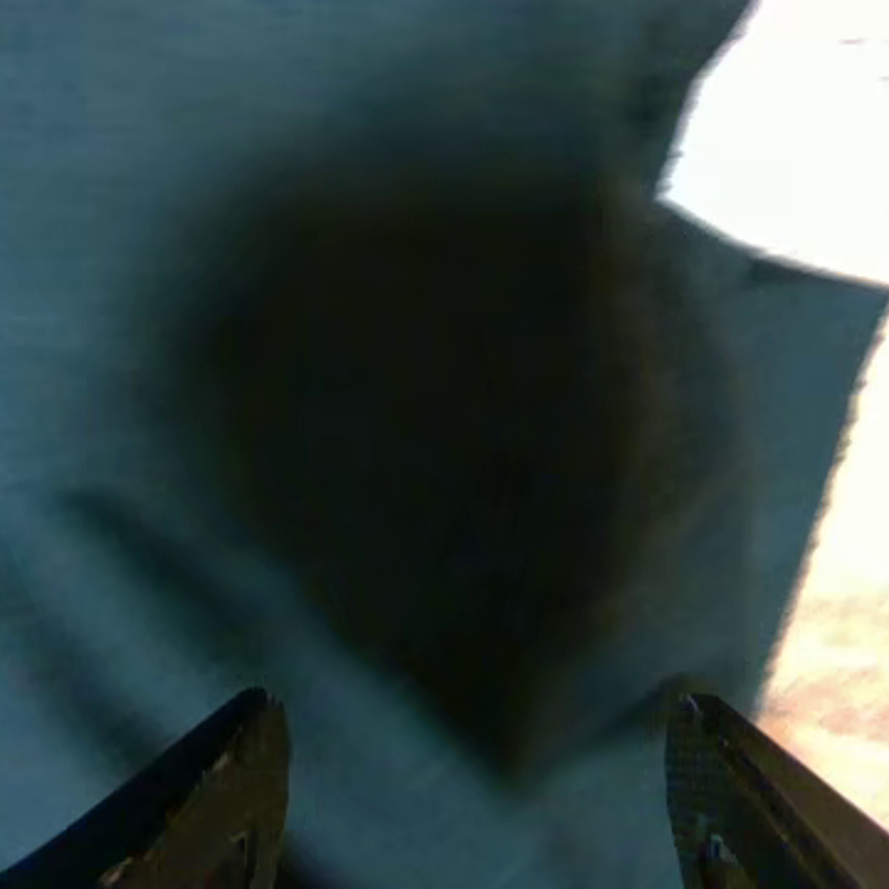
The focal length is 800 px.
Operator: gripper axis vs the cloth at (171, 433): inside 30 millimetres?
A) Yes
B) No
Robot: B
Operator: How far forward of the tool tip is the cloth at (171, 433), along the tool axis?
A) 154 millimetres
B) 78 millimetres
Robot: B
